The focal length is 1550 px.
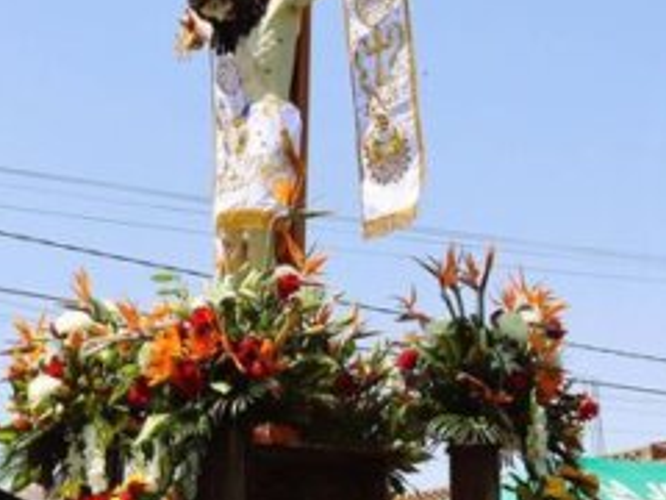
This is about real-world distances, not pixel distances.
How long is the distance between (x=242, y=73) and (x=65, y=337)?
1807 millimetres

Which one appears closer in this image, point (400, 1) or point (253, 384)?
point (253, 384)

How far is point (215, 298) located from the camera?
536 cm

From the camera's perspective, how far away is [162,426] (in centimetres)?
506

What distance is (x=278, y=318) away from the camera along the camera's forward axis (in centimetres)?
533

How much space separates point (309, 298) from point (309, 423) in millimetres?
441

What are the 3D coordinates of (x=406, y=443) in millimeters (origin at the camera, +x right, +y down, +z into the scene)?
(275, 723, 5787)

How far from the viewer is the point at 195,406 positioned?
200 inches

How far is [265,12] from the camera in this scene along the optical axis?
6.89 m

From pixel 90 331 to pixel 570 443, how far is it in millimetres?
1886

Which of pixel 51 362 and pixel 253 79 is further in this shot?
pixel 253 79

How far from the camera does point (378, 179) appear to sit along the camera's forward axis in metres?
6.76

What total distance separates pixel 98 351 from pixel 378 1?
2219 millimetres

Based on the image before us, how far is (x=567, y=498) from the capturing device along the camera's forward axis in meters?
5.78

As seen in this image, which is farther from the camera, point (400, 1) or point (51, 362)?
point (400, 1)

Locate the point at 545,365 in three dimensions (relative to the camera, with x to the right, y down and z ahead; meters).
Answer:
(0.80, 0.44, 5.88)

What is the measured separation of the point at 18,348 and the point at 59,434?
1.25ft

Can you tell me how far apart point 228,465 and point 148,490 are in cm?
28

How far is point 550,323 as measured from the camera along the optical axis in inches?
235

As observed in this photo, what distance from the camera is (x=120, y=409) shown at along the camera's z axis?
5404mm

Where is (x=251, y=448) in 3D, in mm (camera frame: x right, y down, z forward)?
(-277, 670, 5198)
